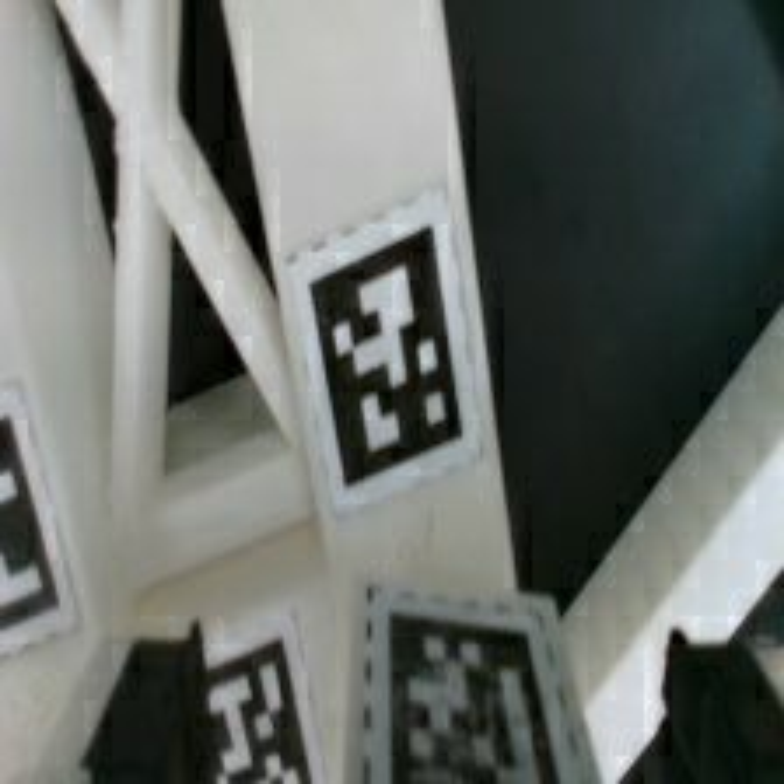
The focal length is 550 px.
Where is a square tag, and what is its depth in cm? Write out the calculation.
Location: (383, 323)
Opposite edges: (308, 364), (464, 339)
Apparent size = √((464 − 308)² + (364 − 339)²) = 158 px
Physical size ≈ 2.5 cm
Depth = focal length × physical size / apparent size = 550 × 2.5 / 158 = 8.7 cm
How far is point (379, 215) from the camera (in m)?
0.084
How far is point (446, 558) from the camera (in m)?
0.093
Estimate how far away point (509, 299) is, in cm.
18.8
